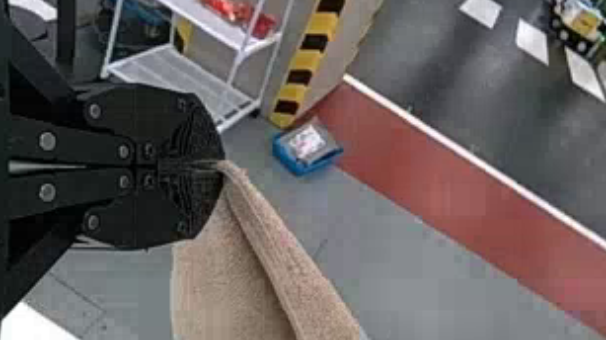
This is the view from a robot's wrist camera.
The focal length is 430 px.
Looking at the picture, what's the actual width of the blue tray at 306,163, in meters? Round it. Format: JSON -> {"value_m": 0.28}
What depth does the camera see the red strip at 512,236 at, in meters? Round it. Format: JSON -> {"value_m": 2.44}
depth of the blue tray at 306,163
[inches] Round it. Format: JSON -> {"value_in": 78}
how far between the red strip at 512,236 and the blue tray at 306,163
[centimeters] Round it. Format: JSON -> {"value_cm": 127}
